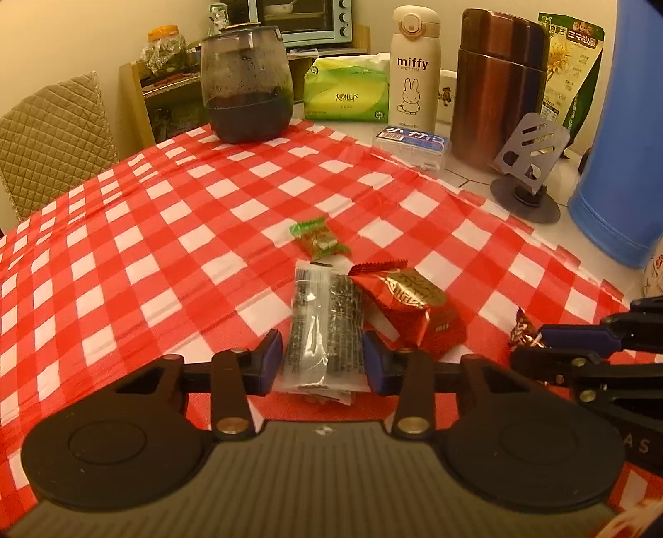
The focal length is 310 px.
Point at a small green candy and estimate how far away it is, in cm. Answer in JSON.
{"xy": [319, 240], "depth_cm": 22.5}
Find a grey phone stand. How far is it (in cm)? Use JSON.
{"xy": [526, 170], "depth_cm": 24.1}
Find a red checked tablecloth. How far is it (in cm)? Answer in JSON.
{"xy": [166, 248], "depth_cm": 24.2}
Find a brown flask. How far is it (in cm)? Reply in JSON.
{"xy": [497, 83], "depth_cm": 26.2}
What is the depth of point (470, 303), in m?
0.19
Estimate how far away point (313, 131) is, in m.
0.41
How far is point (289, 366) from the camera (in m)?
0.14
